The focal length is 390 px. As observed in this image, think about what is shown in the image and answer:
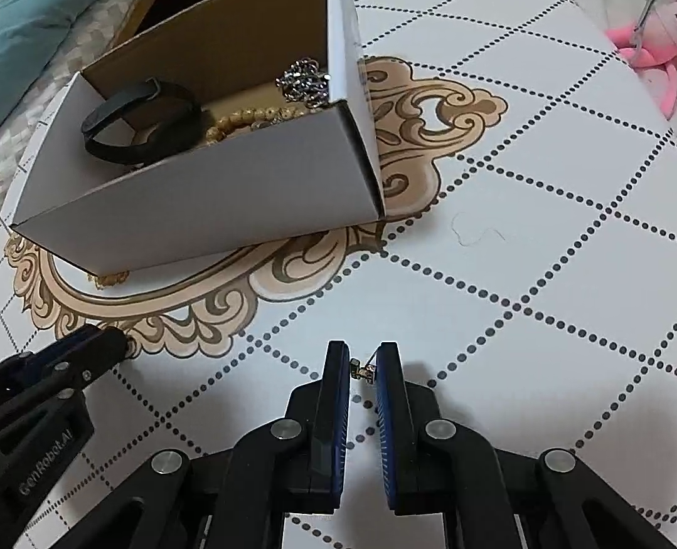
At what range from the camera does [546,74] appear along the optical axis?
164 mm

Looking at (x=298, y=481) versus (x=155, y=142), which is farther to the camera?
(x=155, y=142)

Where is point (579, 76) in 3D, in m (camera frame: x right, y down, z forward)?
(0.129, -0.106, 0.158)

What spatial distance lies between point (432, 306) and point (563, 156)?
0.301ft

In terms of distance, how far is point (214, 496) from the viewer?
6.5cm

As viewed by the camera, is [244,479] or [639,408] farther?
[639,408]

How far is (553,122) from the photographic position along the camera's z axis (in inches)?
6.05

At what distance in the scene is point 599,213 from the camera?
0.134 meters

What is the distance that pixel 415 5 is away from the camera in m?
0.212

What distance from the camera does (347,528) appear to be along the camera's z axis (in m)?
0.121

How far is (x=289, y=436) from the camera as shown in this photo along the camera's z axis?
76 millimetres

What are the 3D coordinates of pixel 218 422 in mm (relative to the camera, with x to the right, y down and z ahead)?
(-51, 62, 149)

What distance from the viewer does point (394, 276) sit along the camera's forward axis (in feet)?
0.495

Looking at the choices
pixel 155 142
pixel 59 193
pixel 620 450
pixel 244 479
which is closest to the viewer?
pixel 244 479

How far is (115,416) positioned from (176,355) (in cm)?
5.3

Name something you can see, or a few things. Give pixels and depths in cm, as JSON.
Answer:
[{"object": "patterned table", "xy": [553, 237], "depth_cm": 13.7}, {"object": "tiny earring", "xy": [363, 370], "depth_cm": 14.1}]

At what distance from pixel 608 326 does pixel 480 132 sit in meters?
0.103

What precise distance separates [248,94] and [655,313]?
0.241 meters
